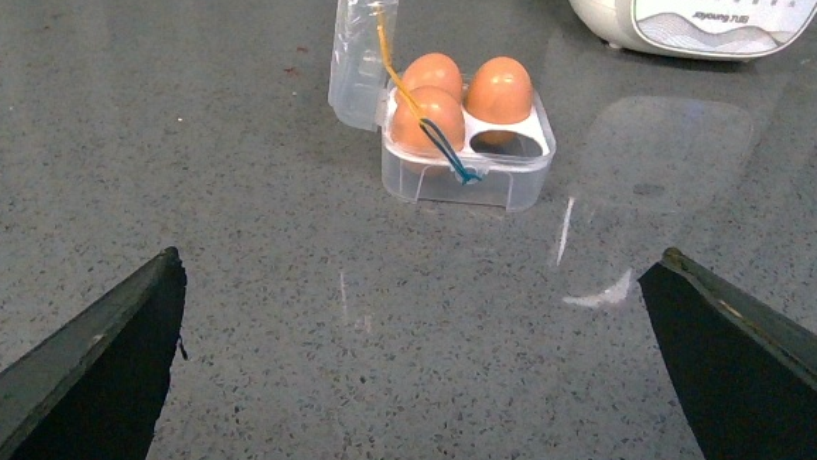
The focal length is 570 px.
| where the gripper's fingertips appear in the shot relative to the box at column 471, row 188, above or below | below |
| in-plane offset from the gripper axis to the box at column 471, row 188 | 54 mm right, then 113 mm down |
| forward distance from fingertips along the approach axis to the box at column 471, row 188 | 193 mm |
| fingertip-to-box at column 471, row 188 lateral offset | 54 mm right |
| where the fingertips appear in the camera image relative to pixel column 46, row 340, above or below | above |
